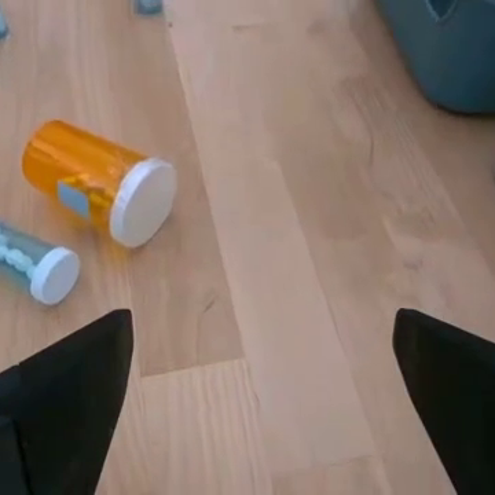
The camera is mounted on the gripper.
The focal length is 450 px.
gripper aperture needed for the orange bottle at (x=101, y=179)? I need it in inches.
~1.6 inches
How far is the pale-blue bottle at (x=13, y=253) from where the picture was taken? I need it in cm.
~20.3 centimetres
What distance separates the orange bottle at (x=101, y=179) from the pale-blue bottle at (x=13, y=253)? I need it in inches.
~2.1 inches
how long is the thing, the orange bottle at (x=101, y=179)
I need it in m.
~0.077 metres
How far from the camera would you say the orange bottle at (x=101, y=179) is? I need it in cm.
~20.3 centimetres
